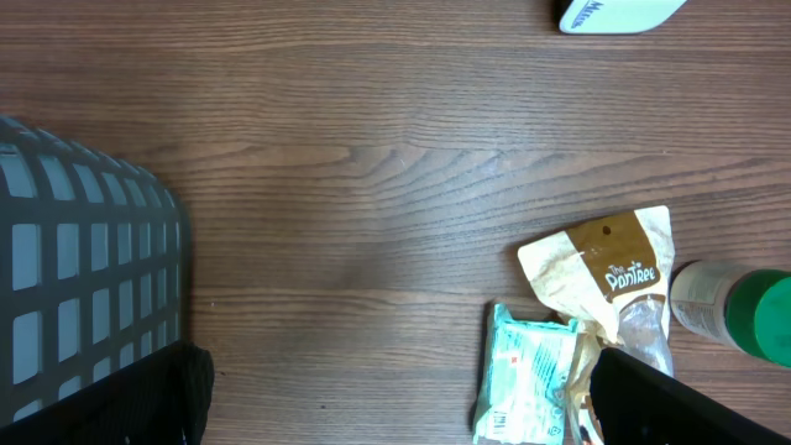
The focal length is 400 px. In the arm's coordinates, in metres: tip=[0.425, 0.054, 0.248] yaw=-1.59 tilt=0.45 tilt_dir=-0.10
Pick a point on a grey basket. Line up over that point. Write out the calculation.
Grey basket: pixel (94, 234)
Spot straight below the gripper: (384, 261)
Offset right in the picture ≈ -0.146 m
Offset up in the picture ≈ 0.026 m
Picture right, in the arm's axes = (cos(yaw), sin(yaw)) = (cos(-1.59), sin(-1.59)) = (-0.019, -1.000)
Picture up, in the arm's axes = (-sin(yaw), cos(yaw)) = (1.000, -0.019)
Move = offset right × picture right + offset up × picture up = -0.146 × (-0.019, -1.000) + 0.026 × (1.000, -0.019) = (0.029, 0.146) m
New position = tip + move = (0.425, 0.054) + (0.029, 0.146) = (0.454, 0.200) m
Distance to move = √(0.029² + 0.146²) = 0.149 m
Lined up before the move (within 0.02 m)? 0.149 ≥ 0.02, so no
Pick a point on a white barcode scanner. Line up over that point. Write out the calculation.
White barcode scanner: pixel (644, 19)
Spot straight below the gripper: (384, 261)
Offset right in the picture ≈ 0.206 m
Offset up in the picture ≈ 0.200 m
Picture right, in the arm's axes = (cos(yaw), sin(yaw)) = (cos(-1.59), sin(-1.59)) = (-0.019, -1.000)
Picture up, in the arm's axes = (-sin(yaw), cos(yaw)) = (1.000, -0.019)
Move = offset right × picture right + offset up × picture up = 0.206 × (-0.019, -1.000) + 0.200 × (1.000, -0.019) = (0.196, -0.210) m
New position = tip + move = (0.425, 0.054) + (0.196, -0.210) = (0.621, -0.156) m
Distance to move = √(0.196² + (-0.210)²) = 0.287 m
Lined up before the move (within 0.02 m)? 0.287 ≥ 0.02, so no
